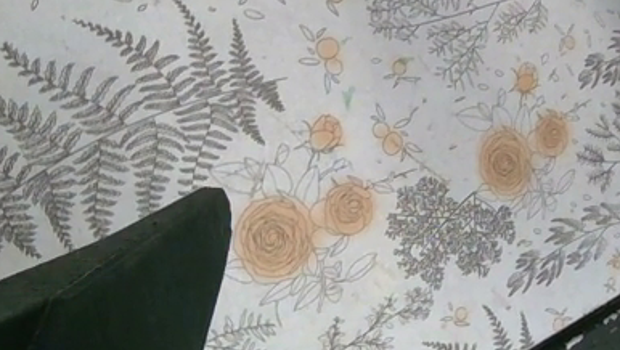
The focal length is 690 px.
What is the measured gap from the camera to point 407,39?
0.38 m

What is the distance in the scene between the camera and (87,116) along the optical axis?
0.31 meters

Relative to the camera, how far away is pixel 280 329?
0.34 meters

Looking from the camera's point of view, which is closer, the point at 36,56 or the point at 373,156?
the point at 36,56

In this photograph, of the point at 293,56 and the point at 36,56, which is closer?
the point at 36,56

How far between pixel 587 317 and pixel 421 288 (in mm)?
127

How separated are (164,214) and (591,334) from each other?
1.195ft

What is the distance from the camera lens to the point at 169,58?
12.86 inches

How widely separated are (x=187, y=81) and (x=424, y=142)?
5.14 inches

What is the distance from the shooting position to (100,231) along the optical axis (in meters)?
0.31

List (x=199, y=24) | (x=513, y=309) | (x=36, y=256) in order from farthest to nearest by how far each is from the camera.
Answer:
(x=513, y=309)
(x=199, y=24)
(x=36, y=256)

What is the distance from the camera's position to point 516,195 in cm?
40.2

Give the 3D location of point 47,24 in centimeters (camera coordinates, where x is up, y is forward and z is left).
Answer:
(6.4, 30.8, 10.8)

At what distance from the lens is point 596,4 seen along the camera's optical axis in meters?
0.44

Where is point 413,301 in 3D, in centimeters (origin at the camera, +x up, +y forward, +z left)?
(-6.7, 37.1, -5.6)

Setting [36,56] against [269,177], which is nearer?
[36,56]

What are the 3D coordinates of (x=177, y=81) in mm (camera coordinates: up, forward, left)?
(43, 328, 58)

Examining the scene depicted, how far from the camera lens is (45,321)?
0.09m

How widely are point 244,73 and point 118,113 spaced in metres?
0.06

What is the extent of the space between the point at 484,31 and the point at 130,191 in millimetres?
216

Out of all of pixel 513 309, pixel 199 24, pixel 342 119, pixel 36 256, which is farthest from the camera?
pixel 513 309

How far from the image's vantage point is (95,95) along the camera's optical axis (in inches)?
12.39

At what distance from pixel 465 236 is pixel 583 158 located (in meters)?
0.11
